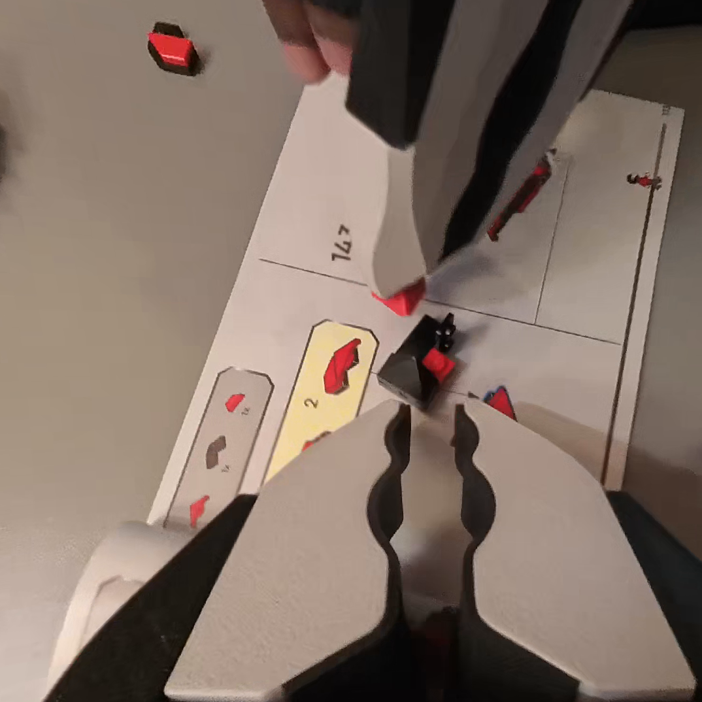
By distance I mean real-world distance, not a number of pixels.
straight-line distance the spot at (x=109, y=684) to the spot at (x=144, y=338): 121 millimeters
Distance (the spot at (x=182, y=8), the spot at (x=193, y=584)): 207 millimeters
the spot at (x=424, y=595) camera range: 132 millimeters
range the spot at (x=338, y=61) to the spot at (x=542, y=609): 107 millimeters
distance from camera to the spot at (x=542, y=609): 65 millimeters
